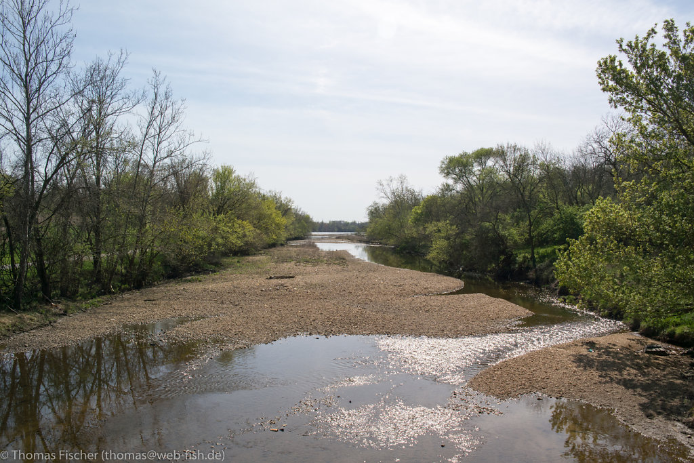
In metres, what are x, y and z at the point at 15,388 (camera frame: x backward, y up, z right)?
(-9.79, -4.02, -8.52)

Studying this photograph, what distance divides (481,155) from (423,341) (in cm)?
3928

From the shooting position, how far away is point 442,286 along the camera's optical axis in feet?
81.7

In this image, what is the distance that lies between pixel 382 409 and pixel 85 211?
17.2 meters

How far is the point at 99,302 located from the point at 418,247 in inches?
1742

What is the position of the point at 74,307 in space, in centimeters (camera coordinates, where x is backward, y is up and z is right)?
(-1700, -339, -1214)

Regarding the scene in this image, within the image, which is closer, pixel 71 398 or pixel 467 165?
pixel 71 398

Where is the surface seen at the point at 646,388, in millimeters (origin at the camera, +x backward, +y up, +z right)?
(-9484, -3914, 7464)

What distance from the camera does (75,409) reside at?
8.66m

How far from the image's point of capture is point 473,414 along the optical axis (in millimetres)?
8586

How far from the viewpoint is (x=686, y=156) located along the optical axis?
34.4ft

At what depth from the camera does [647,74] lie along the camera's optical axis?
10.4 metres

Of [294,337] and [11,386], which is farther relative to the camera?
[294,337]

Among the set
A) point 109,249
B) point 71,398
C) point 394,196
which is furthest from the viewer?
point 394,196

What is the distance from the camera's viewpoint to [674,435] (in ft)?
25.0

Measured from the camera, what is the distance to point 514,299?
21.5m

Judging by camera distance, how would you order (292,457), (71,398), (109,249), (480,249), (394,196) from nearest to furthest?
(292,457)
(71,398)
(109,249)
(480,249)
(394,196)

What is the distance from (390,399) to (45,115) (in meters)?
17.5

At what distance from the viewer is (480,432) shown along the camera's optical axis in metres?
7.84

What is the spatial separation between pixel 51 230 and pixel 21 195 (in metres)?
2.48

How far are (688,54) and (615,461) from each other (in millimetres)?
9896

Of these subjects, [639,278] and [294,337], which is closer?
[639,278]

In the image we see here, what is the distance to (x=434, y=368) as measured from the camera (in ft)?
36.9
